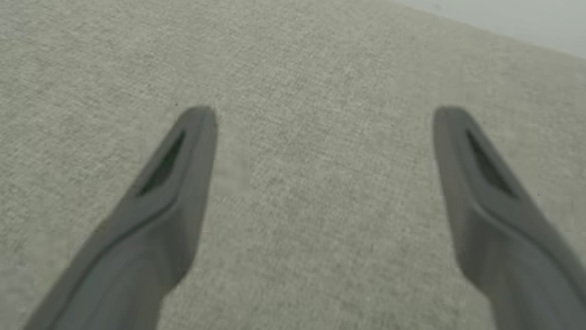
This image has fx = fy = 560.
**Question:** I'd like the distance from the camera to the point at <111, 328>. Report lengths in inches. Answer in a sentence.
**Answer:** From the viewpoint of this photo, the point at <111, 328> is 2.8 inches away.

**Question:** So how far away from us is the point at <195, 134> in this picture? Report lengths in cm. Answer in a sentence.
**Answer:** Along the camera's viewing axis, the point at <195, 134> is 9.9 centimetres out.

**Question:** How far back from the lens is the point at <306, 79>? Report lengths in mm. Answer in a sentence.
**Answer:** Along the camera's viewing axis, the point at <306, 79> is 241 millimetres out.

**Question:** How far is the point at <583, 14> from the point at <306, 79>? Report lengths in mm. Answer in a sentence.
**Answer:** A straight line from the point at <583, 14> to the point at <306, 79> would be 325 millimetres long.

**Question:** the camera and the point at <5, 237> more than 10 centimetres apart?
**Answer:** yes

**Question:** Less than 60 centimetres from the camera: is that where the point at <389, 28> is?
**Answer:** yes

